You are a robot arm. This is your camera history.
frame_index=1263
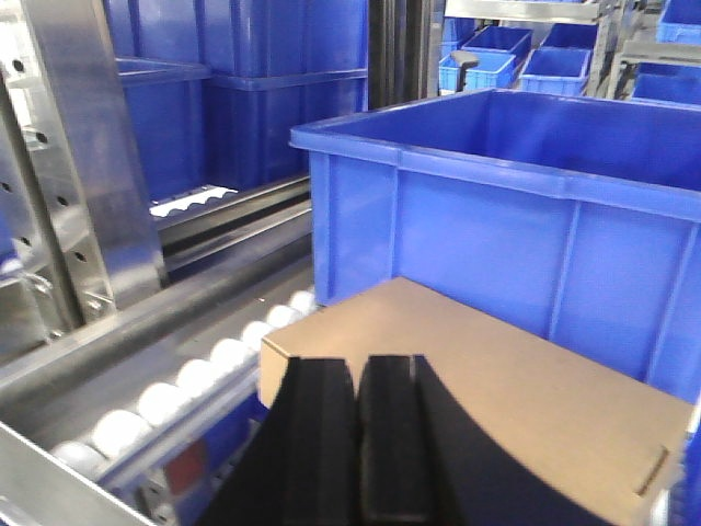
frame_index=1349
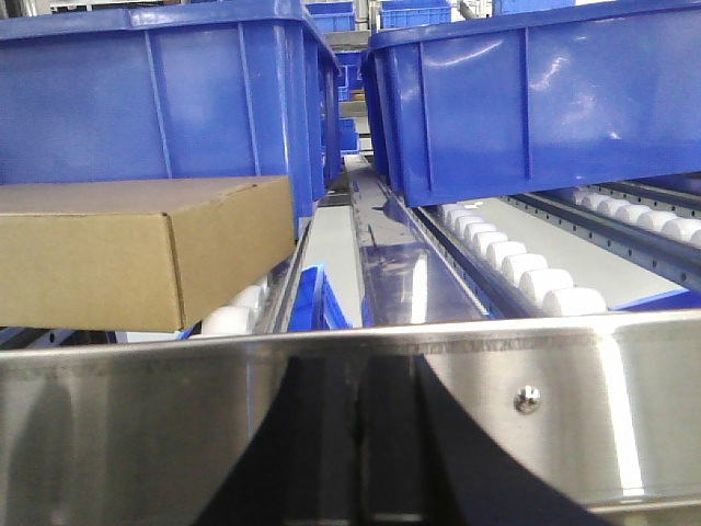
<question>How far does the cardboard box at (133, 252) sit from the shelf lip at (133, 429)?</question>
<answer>Approximately 8.9 cm</answer>
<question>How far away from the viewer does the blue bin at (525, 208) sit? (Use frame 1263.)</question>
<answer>Approximately 38.3 cm</answer>
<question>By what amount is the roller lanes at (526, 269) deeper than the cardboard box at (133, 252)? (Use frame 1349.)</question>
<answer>Approximately 9.6 cm</answer>
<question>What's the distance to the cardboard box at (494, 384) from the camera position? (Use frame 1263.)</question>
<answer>Approximately 33.6 cm</answer>
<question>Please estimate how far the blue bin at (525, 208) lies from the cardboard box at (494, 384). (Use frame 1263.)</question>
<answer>Approximately 12.5 cm</answer>
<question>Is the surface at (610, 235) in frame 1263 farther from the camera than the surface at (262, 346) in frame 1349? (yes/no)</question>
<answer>Yes</answer>
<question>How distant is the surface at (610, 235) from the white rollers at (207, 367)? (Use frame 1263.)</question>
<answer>Approximately 31.4 cm</answer>
